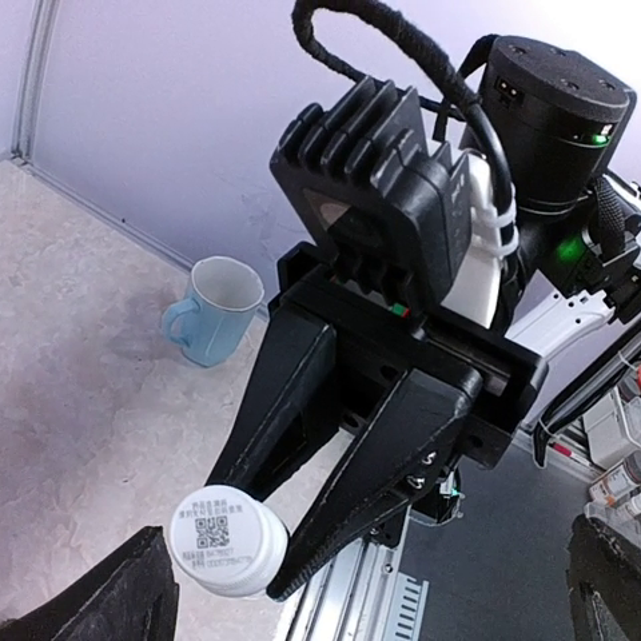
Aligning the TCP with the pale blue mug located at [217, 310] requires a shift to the left.
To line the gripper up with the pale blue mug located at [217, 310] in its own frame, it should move 14.8 cm to the left and 10.5 cm down.
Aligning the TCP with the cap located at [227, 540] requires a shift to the left.
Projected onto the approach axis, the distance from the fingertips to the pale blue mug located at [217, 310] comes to 35.6 cm.
